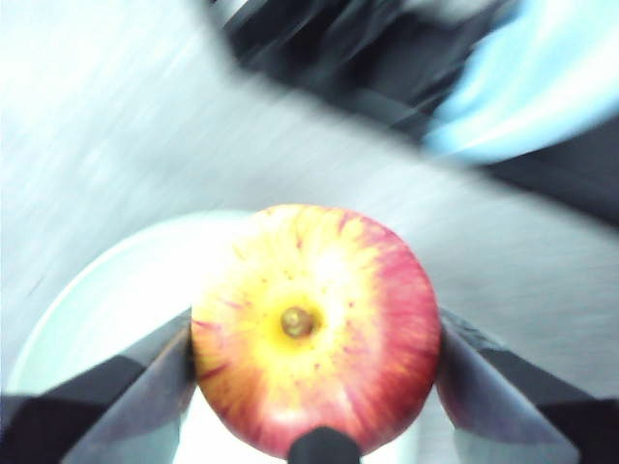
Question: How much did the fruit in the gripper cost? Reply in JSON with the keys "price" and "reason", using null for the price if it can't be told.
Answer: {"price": null, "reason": "The photo doesn't show what the fruit cost."}

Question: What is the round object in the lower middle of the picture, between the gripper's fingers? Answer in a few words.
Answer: A red and yellow apple.

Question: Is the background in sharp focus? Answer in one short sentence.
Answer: No, the background is blurry.

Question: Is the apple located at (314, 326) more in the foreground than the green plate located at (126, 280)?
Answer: yes

